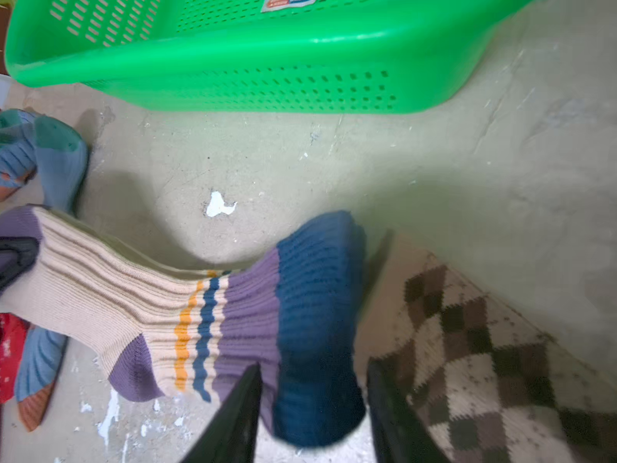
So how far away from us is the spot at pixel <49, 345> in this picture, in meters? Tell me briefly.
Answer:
From the lens, the spot at pixel <49, 345> is about 0.253 m away.
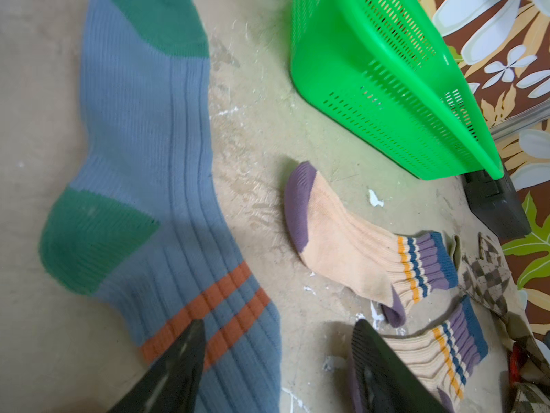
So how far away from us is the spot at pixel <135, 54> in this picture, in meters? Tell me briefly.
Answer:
From the lens, the spot at pixel <135, 54> is about 0.144 m away.
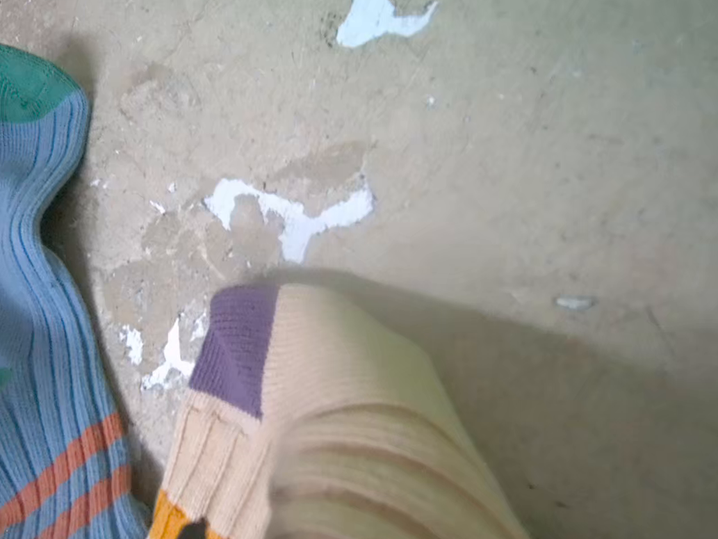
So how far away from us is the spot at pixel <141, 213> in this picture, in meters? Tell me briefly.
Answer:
From the lens, the spot at pixel <141, 213> is about 0.175 m away.
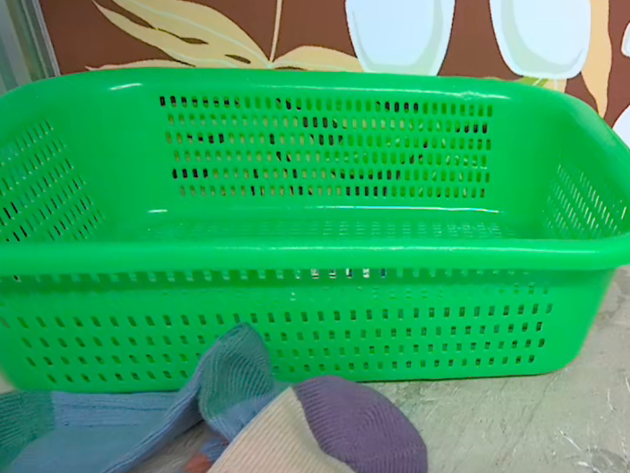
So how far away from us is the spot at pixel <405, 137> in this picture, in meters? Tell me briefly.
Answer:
From the lens, the spot at pixel <405, 137> is about 0.476 m away.
